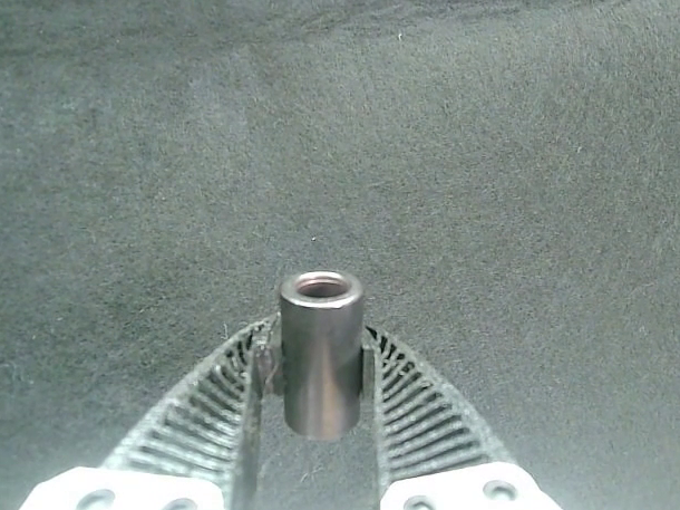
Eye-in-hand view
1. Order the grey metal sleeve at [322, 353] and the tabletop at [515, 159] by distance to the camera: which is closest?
the grey metal sleeve
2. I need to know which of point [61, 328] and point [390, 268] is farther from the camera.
point [390, 268]
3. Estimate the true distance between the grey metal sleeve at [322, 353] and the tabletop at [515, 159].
16.7 cm
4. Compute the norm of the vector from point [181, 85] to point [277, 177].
5.5 cm
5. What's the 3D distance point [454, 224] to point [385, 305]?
5.0 cm
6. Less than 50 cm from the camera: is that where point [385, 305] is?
yes
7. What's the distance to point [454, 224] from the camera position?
22.4 cm
